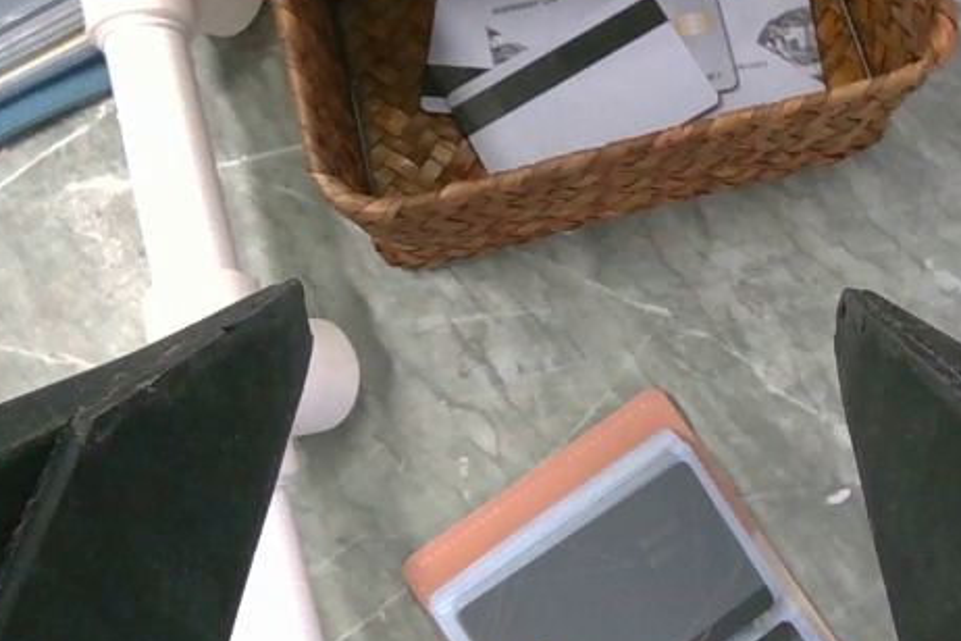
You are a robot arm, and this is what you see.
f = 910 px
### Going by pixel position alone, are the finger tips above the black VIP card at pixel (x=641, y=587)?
yes

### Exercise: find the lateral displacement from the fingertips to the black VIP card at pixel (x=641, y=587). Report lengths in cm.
right: 1.9

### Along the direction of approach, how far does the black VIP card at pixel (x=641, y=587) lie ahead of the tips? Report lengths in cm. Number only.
0.7

